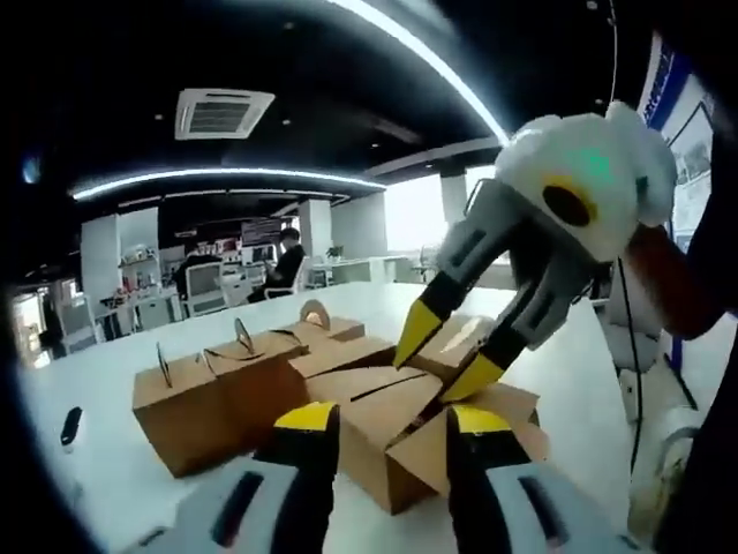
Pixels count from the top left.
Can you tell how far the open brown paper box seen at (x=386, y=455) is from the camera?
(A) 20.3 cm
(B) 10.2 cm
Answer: (B) 10.2 cm
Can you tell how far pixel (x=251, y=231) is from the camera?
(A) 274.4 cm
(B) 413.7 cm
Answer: (A) 274.4 cm
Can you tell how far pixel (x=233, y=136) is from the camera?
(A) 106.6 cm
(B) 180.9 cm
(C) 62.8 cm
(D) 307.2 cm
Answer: (B) 180.9 cm
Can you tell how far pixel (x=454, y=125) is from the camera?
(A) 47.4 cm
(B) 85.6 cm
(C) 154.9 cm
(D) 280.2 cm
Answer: (D) 280.2 cm
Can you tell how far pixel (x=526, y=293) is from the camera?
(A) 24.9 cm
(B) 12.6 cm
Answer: (B) 12.6 cm
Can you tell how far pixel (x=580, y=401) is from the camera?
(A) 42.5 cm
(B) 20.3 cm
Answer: (B) 20.3 cm
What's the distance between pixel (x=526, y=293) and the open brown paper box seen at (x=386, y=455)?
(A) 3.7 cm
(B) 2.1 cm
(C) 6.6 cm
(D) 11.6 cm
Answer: (D) 11.6 cm
